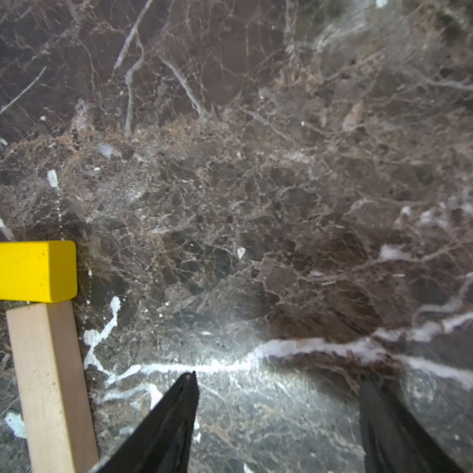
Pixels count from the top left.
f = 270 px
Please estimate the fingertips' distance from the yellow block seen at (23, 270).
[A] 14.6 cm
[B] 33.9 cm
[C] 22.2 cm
A

